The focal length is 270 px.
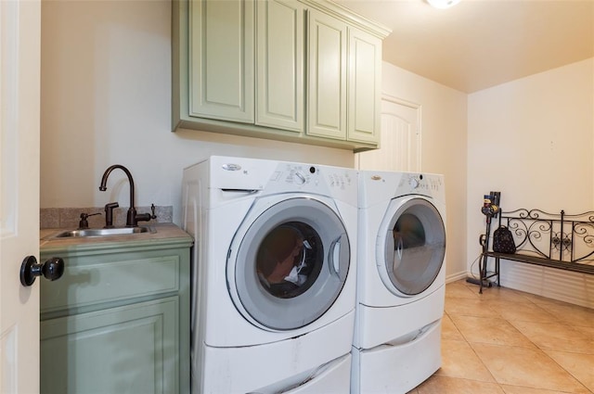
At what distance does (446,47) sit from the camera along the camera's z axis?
2404 millimetres

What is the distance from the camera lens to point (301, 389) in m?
1.15

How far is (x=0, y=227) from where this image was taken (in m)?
0.55

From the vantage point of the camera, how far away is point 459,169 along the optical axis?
11.1 ft

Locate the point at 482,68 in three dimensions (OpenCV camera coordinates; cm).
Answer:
(187, -130, 276)

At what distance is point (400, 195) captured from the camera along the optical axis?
1.42 metres

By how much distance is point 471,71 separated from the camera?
2.85 metres

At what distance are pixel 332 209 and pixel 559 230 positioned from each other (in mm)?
2905

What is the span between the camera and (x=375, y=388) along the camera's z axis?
1342mm

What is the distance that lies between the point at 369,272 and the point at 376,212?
0.29m

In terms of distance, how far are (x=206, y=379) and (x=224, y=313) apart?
0.25 meters

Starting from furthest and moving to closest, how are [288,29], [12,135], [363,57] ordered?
[363,57] → [288,29] → [12,135]

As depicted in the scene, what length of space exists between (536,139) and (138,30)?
3.70 m

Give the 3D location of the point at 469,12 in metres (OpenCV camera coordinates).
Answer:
(1.21, -1.29, 1.92)

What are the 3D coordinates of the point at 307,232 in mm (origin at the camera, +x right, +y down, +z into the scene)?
(47, 157, 1220)

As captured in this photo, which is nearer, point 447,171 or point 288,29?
point 288,29

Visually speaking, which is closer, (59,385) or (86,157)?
(59,385)

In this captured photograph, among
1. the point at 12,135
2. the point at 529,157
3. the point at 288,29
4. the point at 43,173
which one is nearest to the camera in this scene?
the point at 12,135

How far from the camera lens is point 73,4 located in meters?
1.45

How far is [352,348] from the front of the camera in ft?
4.42

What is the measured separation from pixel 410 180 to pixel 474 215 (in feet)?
8.24

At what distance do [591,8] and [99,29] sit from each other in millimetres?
3136
